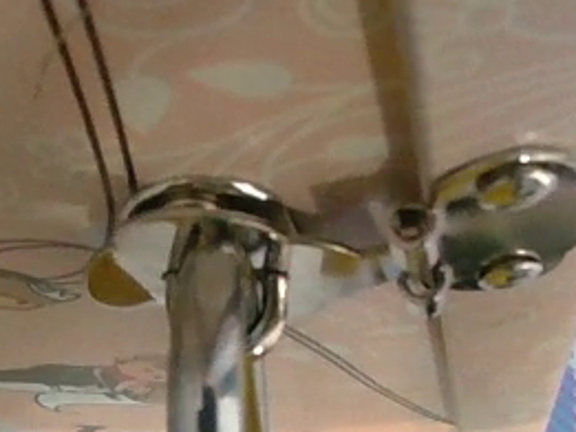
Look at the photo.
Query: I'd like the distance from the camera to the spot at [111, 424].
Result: It's about 14.3 centimeters away.
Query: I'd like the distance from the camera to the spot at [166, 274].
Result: It's about 7.0 centimeters away.
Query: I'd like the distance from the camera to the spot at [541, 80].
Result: It's about 5.8 centimeters away.
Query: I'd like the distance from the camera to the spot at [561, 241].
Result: It's about 7.5 centimeters away.
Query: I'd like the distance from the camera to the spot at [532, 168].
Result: It's about 6.5 centimeters away.
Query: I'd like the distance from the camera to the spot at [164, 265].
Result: It's about 7.2 centimeters away.
